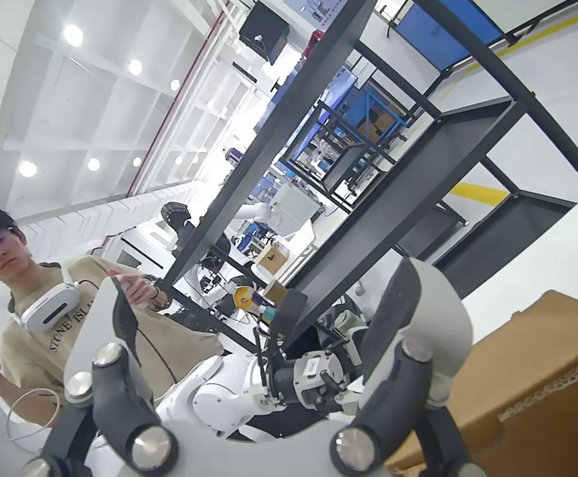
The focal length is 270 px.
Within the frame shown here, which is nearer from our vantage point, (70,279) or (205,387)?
(205,387)

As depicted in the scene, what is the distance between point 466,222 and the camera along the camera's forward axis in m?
1.398

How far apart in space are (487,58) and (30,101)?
5307mm

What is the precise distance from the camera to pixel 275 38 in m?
3.304

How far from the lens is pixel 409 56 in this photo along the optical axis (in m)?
2.899

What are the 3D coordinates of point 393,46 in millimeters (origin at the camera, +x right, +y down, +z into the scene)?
(1077, -1959, 2870)

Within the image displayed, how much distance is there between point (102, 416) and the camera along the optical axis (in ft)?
0.194

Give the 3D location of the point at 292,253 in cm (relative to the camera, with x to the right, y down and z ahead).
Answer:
(1.3, 11.3, 168.2)

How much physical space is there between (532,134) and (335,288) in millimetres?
1627

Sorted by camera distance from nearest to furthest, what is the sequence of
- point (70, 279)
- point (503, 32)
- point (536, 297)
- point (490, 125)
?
point (536, 297), point (490, 125), point (70, 279), point (503, 32)

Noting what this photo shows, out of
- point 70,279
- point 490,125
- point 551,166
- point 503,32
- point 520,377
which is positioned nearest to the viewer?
point 520,377

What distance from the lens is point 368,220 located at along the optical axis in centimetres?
76.0

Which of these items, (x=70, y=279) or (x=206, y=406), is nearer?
(x=206, y=406)

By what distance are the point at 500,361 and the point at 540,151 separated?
1.700 meters

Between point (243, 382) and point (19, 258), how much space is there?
78.6 cm

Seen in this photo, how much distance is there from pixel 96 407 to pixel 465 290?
0.921 metres

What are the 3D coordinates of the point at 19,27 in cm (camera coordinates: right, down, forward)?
(-337.4, -268.3, 297.1)

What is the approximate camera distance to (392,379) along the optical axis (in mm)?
71

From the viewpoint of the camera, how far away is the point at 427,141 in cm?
76.8

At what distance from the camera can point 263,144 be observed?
1.762 ft

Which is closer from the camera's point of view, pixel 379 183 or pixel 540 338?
pixel 540 338

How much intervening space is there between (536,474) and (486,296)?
30.0 cm

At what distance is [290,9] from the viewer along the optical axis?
3.128 m
